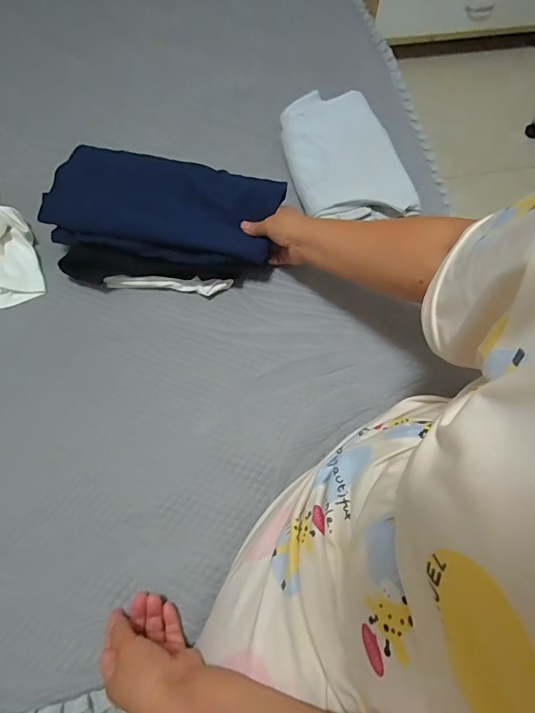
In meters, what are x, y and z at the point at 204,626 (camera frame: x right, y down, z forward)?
(-0.067, 0.286, 0.423)

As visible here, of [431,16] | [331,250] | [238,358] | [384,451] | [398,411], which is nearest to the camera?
[384,451]

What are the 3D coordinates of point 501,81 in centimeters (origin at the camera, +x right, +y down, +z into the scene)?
(89.5, -105.0, 152.5)

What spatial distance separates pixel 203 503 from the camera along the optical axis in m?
0.488

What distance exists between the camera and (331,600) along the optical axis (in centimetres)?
34.1

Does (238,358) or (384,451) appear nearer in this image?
(384,451)

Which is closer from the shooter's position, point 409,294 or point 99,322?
point 409,294

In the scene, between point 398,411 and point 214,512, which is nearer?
point 398,411

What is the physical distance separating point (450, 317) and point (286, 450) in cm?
28.9

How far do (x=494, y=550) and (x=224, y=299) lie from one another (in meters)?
0.472

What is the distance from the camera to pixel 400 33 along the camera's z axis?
1488mm

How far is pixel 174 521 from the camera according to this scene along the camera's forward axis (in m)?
0.476

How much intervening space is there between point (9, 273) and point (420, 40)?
1689 mm

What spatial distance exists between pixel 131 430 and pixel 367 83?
0.795 m

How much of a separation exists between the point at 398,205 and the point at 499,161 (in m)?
1.185

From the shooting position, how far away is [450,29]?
1.461m

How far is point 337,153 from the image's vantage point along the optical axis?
64.0 cm

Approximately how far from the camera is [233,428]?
0.526 metres

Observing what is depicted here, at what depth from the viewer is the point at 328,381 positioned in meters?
0.550

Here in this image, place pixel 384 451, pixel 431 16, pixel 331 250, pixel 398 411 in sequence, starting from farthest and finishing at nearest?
pixel 431 16, pixel 331 250, pixel 398 411, pixel 384 451

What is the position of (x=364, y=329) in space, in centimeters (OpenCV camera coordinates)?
(13.8, -3.9, 56.7)

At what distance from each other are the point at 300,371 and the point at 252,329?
0.301 feet

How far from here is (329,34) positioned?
2.735 feet
